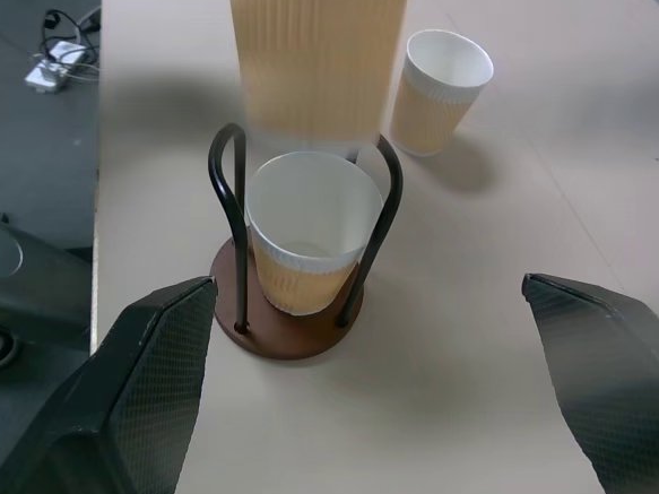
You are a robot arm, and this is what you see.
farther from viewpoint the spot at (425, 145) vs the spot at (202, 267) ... The spot at (425, 145).
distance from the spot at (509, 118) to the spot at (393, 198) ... 32.0 cm.
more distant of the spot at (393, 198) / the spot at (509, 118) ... The spot at (509, 118).
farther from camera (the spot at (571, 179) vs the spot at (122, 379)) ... The spot at (571, 179).
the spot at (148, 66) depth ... 41.0 cm.
